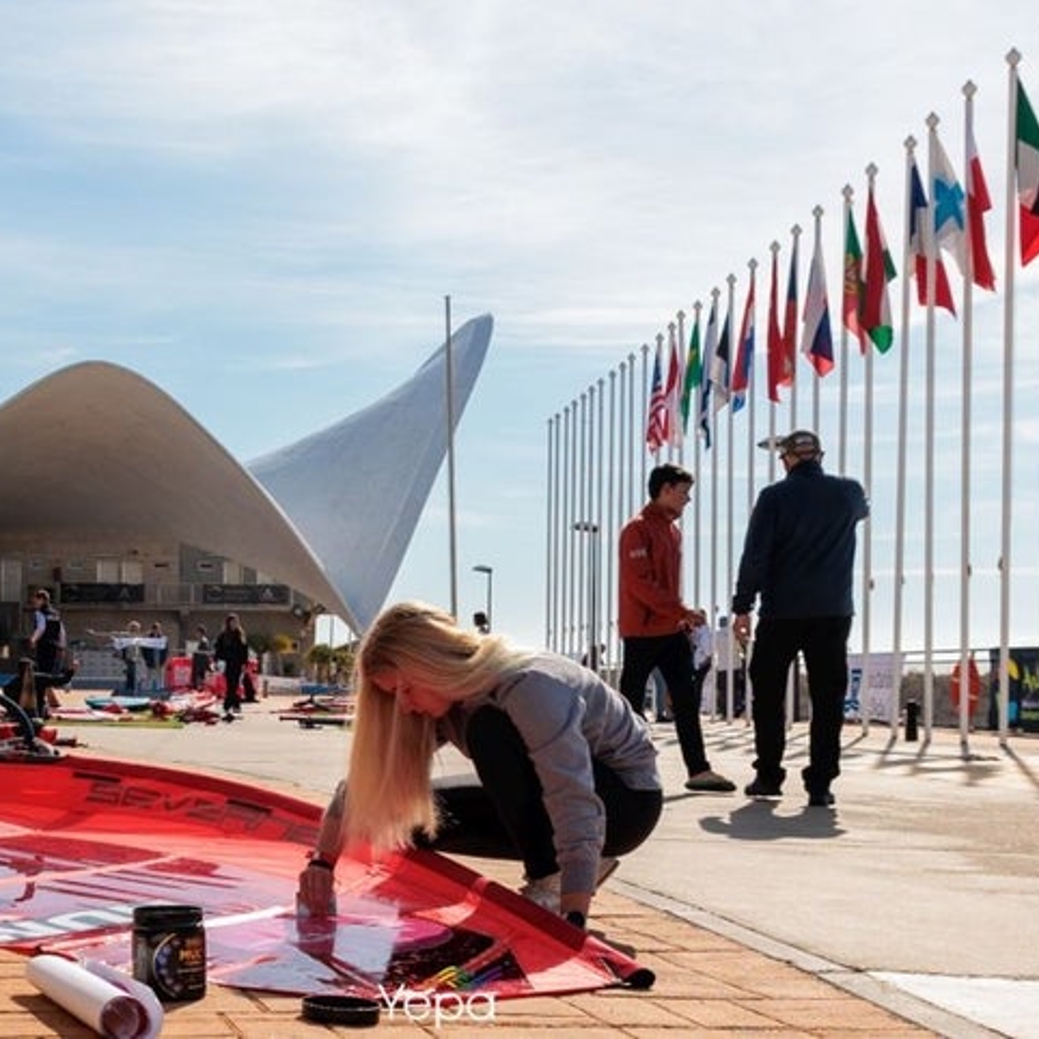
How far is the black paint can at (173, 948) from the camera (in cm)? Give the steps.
Opposite edges: (169, 903), (169, 1004)
Physical size ~ 17.4 cm
Apparent size = 1004 - 903 = 101 px
Focal length ~ 2090 px
Distance from the camera = focal length * physical size / apparent size = 2090 * 17.4 / 101 = 360.1 cm
